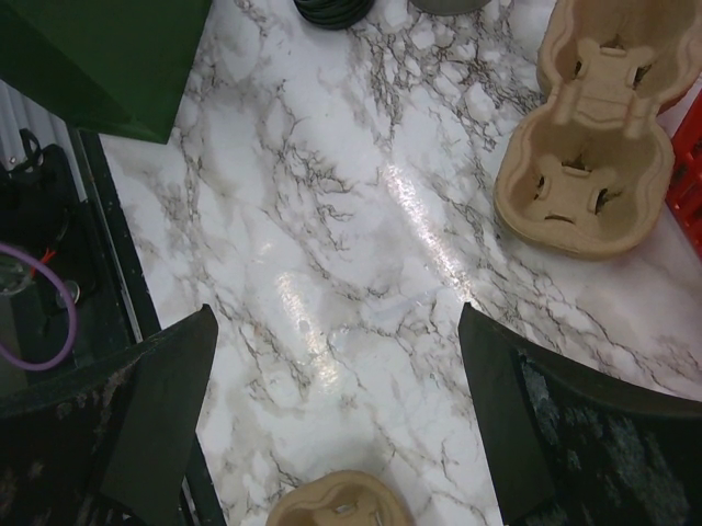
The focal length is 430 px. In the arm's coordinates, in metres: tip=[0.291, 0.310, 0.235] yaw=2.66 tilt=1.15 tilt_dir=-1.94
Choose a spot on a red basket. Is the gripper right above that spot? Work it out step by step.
Red basket: pixel (683, 197)
Going straight down, the gripper lands at: (409, 355)
Offset right in the image ≈ 0.201 m
Offset up in the image ≈ 0.101 m
Image right, in the arm's axes = (cos(yaw), sin(yaw)) = (cos(2.66), sin(2.66)) = (-0.886, 0.463)
Image up, in the arm's axes = (-sin(yaw), cos(yaw)) = (-0.463, -0.886)
Move = offset right · image right + offset up · image up = 0.201 · (-0.886, 0.463) + 0.101 · (-0.463, -0.886) = (-0.225, 0.004) m
Target = tip + move = (0.291, 0.310) + (-0.225, 0.004) = (0.066, 0.314) m
Length of the move = √((-0.225)² + 0.004²) = 0.225 m
Lined up (within 0.02 m)? 0.225 ≥ 0.02, so no
